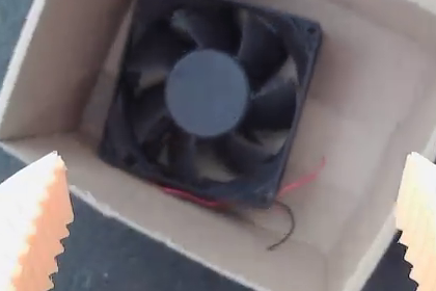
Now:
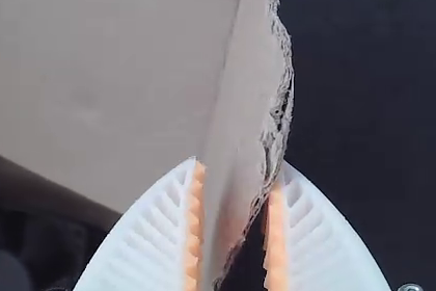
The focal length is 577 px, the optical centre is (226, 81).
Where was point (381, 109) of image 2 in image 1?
out of view
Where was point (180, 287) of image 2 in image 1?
on the gripper
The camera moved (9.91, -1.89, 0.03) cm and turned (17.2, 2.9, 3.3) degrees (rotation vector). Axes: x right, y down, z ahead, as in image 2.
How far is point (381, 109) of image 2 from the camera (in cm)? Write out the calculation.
Match in image 1: out of view, so can't triangulate
Depth by eye ≈ 29.7 cm
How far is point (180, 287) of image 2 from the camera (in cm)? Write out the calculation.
Match in image 1: it moves with the camera, so can't triangulate
Depth by eye ≈ 10.6 cm
